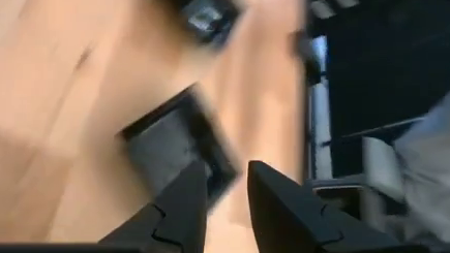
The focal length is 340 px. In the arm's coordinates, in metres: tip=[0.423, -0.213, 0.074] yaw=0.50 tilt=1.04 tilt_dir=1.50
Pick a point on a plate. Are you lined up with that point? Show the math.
Plate: at (177, 143)
Going straight down, the gripper lands at: (112, 213)
Error right in the picture ≈ 0.027 m
Error up in the picture ≈ 0.040 m
Picture right, in the arm's axes = (cos(yaw), sin(yaw)) = (cos(0.50), sin(0.50)) = (0.878, 0.479)
Picture up, in the arm's axes = (-sin(yaw), cos(yaw)) = (-0.479, 0.878)
Move = error right · picture right + error up · picture up = 0.027 · (0.878, 0.479) + 0.040 · (-0.479, 0.878) = (0.005, 0.048) m
New position = tip + move = (0.423, -0.213) + (0.005, 0.048) = (0.428, -0.165) m
Distance to move = √(0.005² + 0.048²) = 0.048 m
Lined up (within 0.02 m)? 0.048 ≥ 0.02, so no
